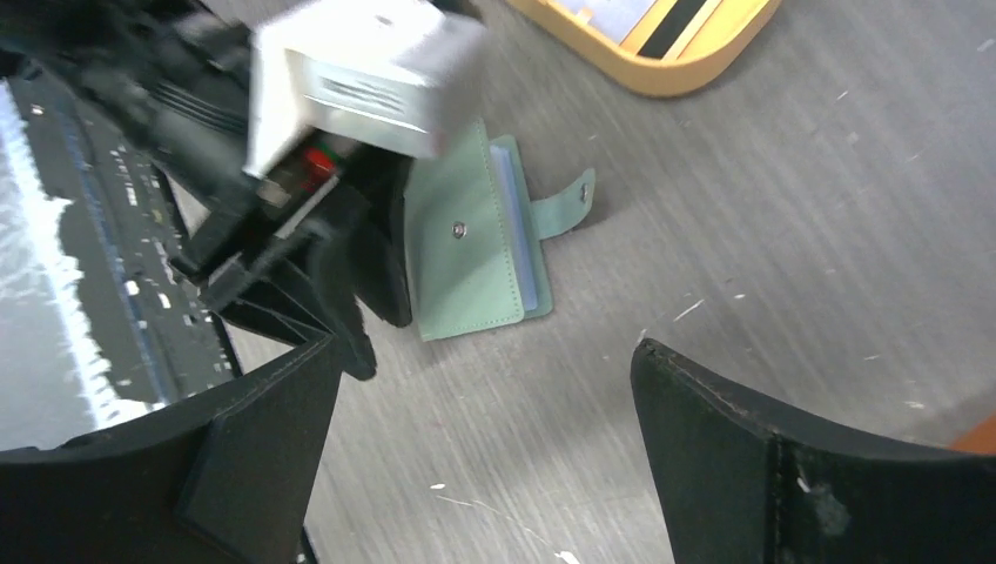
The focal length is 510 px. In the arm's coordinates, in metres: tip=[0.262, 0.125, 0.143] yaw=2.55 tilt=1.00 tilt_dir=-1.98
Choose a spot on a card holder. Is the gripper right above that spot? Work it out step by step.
Card holder: at (464, 253)
Where the gripper would land: (551, 345)
Offset right in the image ≈ -0.038 m
Offset up in the image ≈ 0.047 m
Image right, in the arm's axes = (cos(yaw), sin(yaw)) = (cos(2.55), sin(2.55)) = (-0.830, 0.558)
Image up, in the arm's axes = (-sin(yaw), cos(yaw)) = (-0.558, -0.830)
Move = offset right × image right + offset up × image up = -0.038 × (-0.830, 0.558) + 0.047 × (-0.558, -0.830) = (0.005, -0.060) m
Goal = tip + move = (0.262, 0.125) + (0.005, -0.060) = (0.267, 0.065) m
Distance to move = √(0.005² + (-0.060)²) = 0.060 m
Lined up (within 0.02 m)? 0.060 ≥ 0.02, so no
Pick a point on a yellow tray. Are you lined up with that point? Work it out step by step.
Yellow tray: at (675, 85)
Where the gripper would land: (551, 345)
Offset right in the image ≈ 0.067 m
Offset up in the image ≈ 0.126 m
Image right, in the arm's axes = (cos(yaw), sin(yaw)) = (cos(2.55), sin(2.55)) = (-0.830, 0.558)
Image up, in the arm's axes = (-sin(yaw), cos(yaw)) = (-0.558, -0.830)
Move = offset right × image right + offset up × image up = 0.067 × (-0.830, 0.558) + 0.126 × (-0.558, -0.830) = (-0.126, -0.067) m
Goal = tip + move = (0.262, 0.125) + (-0.126, -0.067) = (0.136, 0.058) m
Distance to move = √((-0.126)² + (-0.067)²) = 0.143 m
Lined up (within 0.02 m)? 0.143 ≥ 0.02, so no
